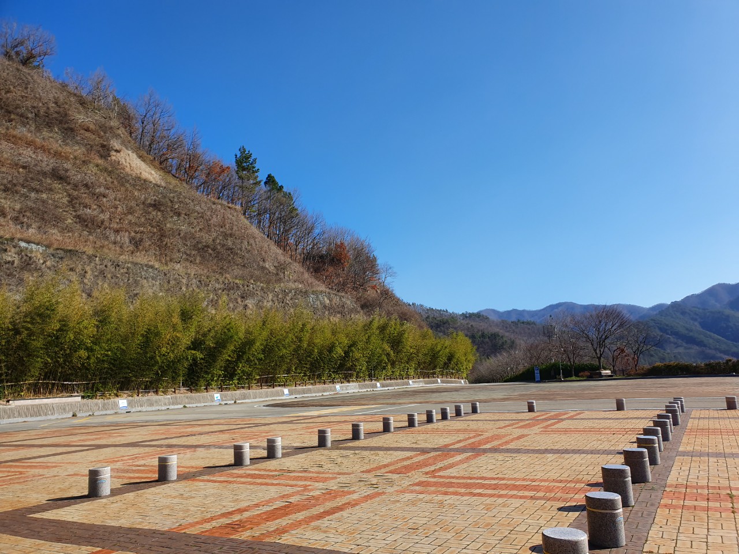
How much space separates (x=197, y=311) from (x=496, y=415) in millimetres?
18802

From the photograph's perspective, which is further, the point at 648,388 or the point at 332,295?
the point at 332,295

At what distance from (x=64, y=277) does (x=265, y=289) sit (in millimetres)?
18343

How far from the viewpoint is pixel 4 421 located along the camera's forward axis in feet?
60.7

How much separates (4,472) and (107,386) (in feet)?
53.3

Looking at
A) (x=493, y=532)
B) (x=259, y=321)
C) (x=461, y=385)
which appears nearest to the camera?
(x=493, y=532)

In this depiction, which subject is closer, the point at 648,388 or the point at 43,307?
the point at 43,307

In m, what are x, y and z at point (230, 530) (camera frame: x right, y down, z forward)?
(-1.37, 2.49, 5.27)

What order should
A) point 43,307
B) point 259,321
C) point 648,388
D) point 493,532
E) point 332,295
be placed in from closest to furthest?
point 493,532
point 43,307
point 648,388
point 259,321
point 332,295

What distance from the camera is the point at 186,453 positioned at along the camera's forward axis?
10.4m

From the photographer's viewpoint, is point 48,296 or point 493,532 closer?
point 493,532

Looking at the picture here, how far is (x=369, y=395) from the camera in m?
32.6

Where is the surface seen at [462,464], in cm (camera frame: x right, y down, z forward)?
(140, 283, 810)

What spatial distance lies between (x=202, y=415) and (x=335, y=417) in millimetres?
5822

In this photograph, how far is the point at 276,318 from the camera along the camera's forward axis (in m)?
35.1

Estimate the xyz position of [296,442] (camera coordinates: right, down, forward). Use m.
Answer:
(-1.54, 3.49, 11.28)

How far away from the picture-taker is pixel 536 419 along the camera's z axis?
13.9 meters

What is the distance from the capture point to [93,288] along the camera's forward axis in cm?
3409

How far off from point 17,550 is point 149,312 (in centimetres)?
2241

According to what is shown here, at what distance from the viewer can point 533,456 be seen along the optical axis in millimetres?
8484

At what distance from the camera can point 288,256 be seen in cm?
7694

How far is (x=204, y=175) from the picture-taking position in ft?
260

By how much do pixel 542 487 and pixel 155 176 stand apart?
61068 mm
